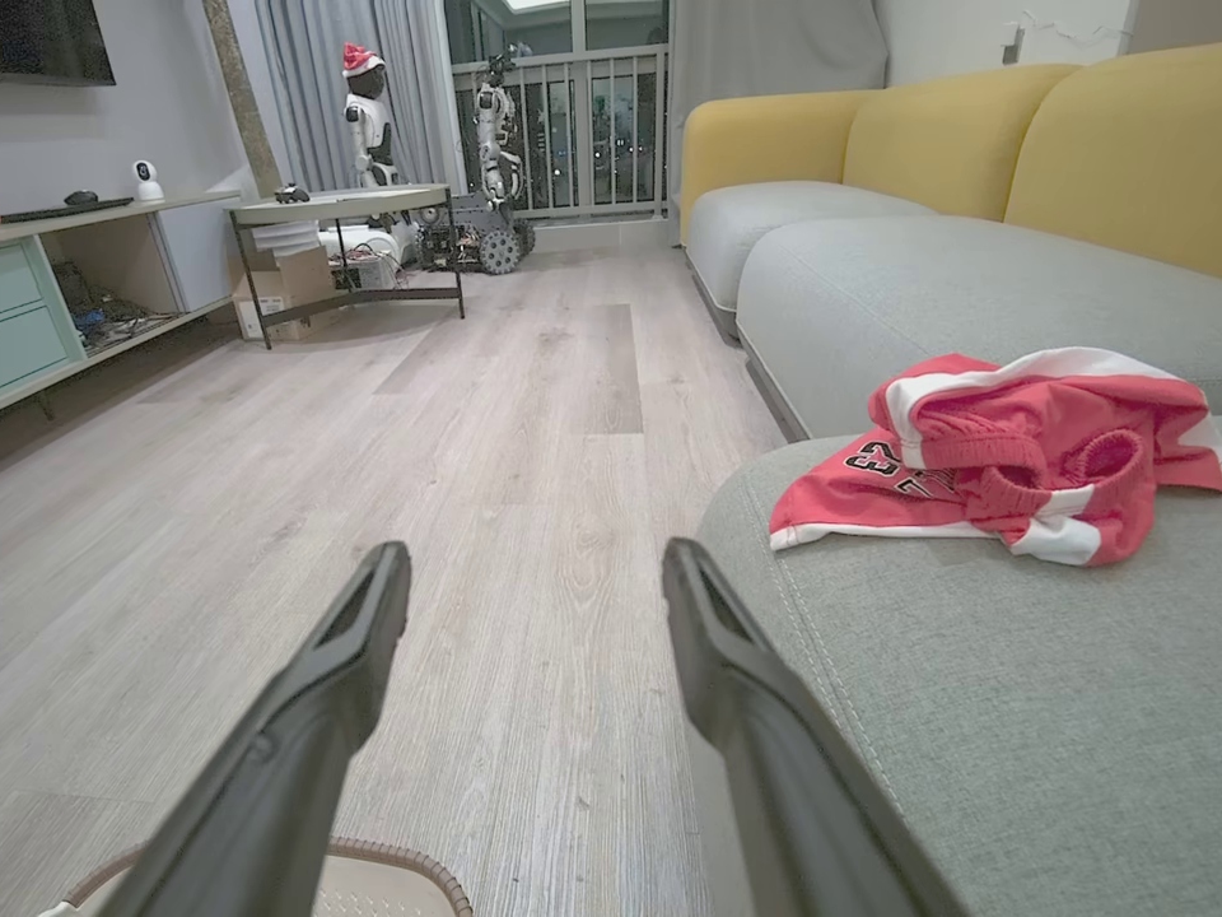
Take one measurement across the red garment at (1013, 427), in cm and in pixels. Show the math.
Real span ≈ 10.8 cm
Opposite edges: (1008, 547), (1017, 360)
Span in pixels = √((1017 − 1008)² + (547 − 360)²) = 187 px
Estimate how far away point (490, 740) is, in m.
0.710
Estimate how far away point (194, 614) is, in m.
0.956
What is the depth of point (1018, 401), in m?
0.343
